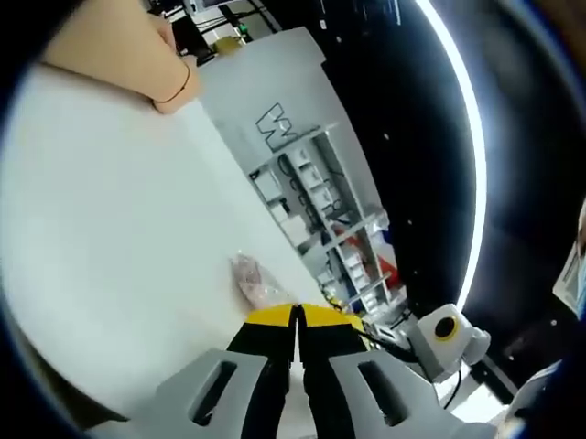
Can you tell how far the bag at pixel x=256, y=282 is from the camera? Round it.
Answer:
17 cm.
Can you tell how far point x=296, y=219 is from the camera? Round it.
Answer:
278 cm.
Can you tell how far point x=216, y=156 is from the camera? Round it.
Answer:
49 cm.
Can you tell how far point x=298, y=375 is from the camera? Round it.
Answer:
15 cm.
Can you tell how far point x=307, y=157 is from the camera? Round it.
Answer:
246 cm.
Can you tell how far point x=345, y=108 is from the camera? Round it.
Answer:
279 cm.
